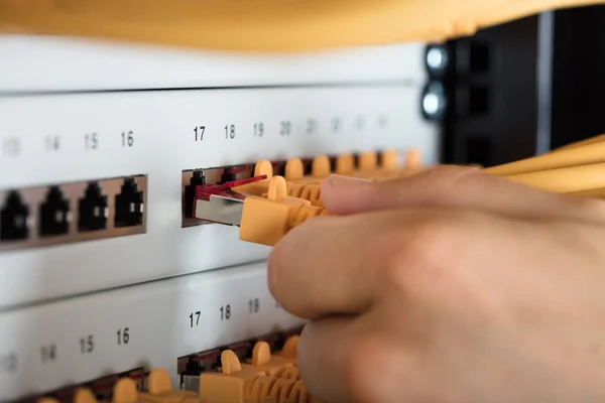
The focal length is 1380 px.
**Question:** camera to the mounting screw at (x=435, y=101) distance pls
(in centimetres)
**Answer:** 44.1 cm

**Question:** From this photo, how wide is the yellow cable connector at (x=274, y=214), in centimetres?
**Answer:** 1.3 cm

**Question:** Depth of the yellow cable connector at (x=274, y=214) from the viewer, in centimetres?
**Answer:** 29.2 cm

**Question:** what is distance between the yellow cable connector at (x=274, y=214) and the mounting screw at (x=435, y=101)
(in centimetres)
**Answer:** 16.0 cm

